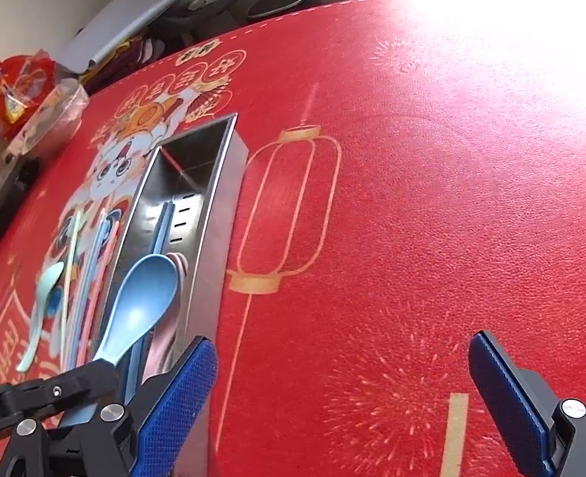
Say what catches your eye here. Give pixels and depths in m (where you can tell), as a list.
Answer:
- tray (222, 213): 0.251 m
- blue chopstick (160, 236): 0.295 m
- red printed tablecloth (456, 213): 0.198 m
- covered bowl (52, 118)

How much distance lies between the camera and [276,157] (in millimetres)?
290

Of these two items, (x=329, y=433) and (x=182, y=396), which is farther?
(x=329, y=433)

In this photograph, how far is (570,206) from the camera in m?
0.166

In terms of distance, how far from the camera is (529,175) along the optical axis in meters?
0.189

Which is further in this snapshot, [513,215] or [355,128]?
[355,128]

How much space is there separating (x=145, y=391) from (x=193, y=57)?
59.4 cm

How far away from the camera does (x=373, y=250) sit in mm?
209

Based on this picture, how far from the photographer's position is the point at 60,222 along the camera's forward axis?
0.429 m

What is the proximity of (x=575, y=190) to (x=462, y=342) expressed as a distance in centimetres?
13.1

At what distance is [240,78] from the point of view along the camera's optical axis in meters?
0.404

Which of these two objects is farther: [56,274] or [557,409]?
[56,274]

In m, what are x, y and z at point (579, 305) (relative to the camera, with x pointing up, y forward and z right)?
(-0.036, 0.138, 0.155)

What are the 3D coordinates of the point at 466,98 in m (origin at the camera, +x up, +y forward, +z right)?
(0.120, 0.245, 0.141)

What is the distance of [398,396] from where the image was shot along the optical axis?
0.159m

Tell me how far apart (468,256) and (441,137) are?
0.103 metres

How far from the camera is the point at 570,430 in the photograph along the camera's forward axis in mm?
52

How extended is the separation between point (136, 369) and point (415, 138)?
277 millimetres
